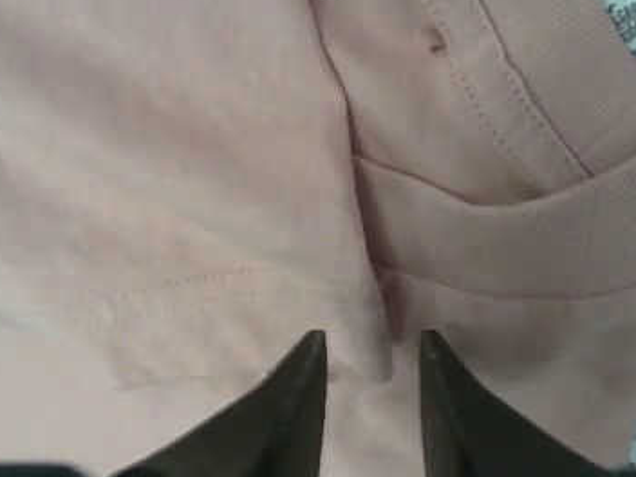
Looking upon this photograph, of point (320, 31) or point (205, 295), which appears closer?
point (320, 31)

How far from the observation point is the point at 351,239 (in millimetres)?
150

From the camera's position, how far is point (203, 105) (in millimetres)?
154

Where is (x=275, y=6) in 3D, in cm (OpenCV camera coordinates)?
(-0.8, -4.5, 13.8)

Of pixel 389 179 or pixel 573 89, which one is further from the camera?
pixel 389 179

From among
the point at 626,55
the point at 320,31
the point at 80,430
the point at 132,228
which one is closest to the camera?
the point at 626,55

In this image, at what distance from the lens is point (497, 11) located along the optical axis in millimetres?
122

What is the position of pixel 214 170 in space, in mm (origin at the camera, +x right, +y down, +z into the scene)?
(-22, -14, 155)

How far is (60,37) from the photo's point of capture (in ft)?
0.519

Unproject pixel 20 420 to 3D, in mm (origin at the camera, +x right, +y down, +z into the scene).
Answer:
(-104, 64, 257)

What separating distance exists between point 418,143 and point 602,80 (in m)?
0.037

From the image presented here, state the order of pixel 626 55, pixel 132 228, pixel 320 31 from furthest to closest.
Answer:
pixel 132 228 > pixel 320 31 > pixel 626 55

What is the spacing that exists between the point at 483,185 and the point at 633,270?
3.2 centimetres

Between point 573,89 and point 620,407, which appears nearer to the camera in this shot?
point 573,89

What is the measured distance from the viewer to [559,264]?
0.132 meters

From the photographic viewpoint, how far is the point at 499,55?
4.90 inches

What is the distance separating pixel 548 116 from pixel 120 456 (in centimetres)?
18.5

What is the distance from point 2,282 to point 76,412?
0.075m

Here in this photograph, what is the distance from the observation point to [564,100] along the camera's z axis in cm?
12.3

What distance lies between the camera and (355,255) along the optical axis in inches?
5.93

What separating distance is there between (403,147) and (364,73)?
17 millimetres

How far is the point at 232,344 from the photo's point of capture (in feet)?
0.579

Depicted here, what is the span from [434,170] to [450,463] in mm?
68
